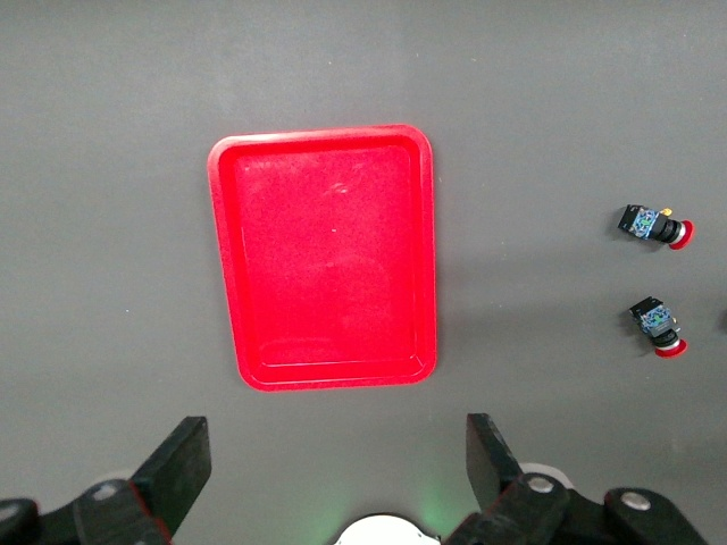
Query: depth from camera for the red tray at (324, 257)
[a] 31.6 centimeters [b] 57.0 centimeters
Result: b
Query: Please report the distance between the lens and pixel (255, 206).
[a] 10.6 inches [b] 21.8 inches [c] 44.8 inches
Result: b
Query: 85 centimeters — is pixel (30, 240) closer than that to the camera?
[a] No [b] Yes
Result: b
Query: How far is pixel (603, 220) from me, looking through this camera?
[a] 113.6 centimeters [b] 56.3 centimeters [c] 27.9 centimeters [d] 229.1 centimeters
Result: b
